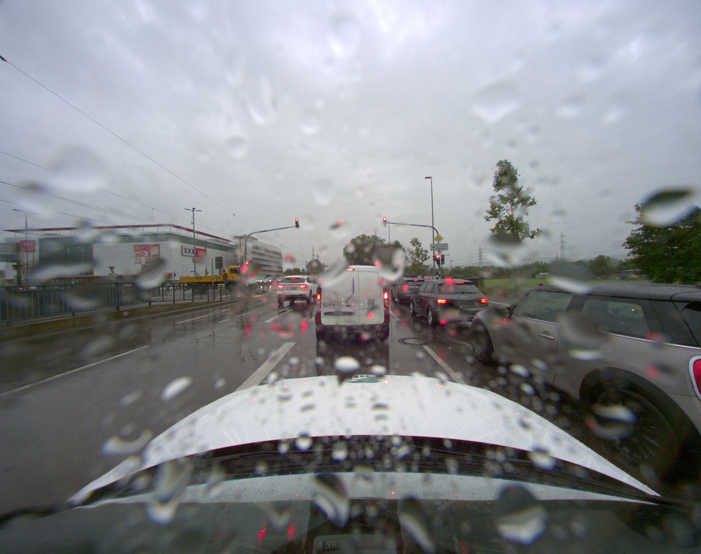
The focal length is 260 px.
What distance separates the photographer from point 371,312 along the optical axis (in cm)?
588

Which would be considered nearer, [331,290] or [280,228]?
[331,290]

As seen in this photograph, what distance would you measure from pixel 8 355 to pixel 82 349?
193 cm

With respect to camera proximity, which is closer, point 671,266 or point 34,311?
point 34,311

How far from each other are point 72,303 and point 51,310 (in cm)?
54

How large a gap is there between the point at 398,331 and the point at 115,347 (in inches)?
392

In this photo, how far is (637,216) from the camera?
31.4 meters

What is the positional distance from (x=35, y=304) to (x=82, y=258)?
17054mm

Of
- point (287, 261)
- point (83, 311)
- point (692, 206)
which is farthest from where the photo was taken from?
point (692, 206)

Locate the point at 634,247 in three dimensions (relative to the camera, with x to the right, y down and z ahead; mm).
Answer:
(32444, -3141, 30454)

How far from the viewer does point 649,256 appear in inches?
1138

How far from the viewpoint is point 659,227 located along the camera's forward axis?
2978 centimetres

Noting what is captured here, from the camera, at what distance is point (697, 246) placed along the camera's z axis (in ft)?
89.7

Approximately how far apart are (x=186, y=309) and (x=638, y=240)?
44.1m

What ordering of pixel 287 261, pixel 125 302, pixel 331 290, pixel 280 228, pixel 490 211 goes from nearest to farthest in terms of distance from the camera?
pixel 331 290 → pixel 125 302 → pixel 287 261 → pixel 490 211 → pixel 280 228

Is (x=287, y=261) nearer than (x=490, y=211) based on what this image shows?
Yes

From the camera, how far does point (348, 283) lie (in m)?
5.90

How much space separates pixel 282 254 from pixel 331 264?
30.0 ft

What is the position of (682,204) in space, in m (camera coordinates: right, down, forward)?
(36.21, -7.75, 29.02)

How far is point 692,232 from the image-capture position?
26778 millimetres

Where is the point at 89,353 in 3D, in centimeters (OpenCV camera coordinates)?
(-819, 236, 809)

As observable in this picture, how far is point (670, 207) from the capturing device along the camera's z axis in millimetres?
30372

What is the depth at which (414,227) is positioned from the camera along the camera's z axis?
2332cm
